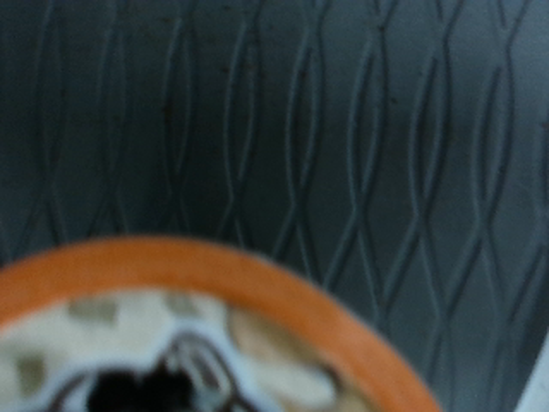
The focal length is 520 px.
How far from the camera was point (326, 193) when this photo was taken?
8.5 cm

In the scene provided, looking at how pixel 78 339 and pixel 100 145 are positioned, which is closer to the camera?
pixel 78 339

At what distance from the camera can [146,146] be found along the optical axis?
0.084 meters

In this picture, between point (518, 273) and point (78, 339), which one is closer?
point (78, 339)

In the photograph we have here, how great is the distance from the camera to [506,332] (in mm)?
87

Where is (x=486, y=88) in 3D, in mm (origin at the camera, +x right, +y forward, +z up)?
(32, 84, 19)

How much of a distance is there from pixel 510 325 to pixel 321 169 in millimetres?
40

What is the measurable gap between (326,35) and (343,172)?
0.022 m

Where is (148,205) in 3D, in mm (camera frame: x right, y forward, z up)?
(-22, 84, 0)

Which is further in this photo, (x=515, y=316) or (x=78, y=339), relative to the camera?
(x=515, y=316)

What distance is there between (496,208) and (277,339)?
0.057 meters

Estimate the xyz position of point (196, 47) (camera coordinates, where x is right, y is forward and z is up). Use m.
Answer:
(-0.014, 0.083, 0.025)

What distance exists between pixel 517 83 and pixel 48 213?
77 mm

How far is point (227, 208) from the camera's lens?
85 millimetres

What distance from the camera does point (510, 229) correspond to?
0.281 feet

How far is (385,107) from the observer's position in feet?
0.276

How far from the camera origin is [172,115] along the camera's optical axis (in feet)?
0.274

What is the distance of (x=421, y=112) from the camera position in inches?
3.32

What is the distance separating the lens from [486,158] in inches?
3.34

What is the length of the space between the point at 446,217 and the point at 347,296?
21 millimetres
